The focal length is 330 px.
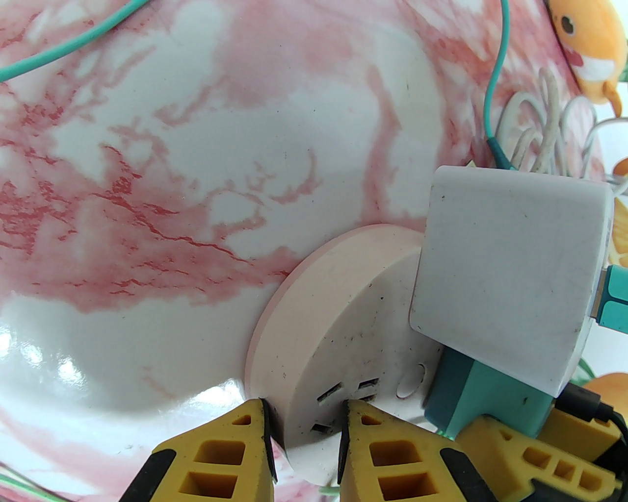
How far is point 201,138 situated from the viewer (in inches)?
3.12

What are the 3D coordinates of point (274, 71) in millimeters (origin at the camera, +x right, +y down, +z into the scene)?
(-9, -52, 84)

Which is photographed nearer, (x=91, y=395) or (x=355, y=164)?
(x=91, y=395)

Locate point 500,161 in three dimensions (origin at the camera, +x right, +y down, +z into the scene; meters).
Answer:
(0.098, -0.045, 0.139)

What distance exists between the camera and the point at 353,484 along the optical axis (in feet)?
0.181

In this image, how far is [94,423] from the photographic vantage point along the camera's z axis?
0.256 feet

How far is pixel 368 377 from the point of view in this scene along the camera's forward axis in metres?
0.090

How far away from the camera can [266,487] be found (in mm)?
61

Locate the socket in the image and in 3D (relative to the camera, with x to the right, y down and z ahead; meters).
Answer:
[338, 303], at (0.008, 0.013, 0.081)

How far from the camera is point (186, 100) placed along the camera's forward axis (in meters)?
0.074

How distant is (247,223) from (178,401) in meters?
0.061

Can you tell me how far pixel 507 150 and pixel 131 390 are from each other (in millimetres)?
210

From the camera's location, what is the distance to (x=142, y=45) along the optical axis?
0.064m

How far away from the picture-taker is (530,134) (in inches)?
6.54

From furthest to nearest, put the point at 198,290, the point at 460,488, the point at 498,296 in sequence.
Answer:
the point at 198,290, the point at 498,296, the point at 460,488

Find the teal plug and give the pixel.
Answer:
[486, 396]

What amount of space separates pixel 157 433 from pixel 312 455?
0.172 ft

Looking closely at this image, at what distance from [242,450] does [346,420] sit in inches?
1.10
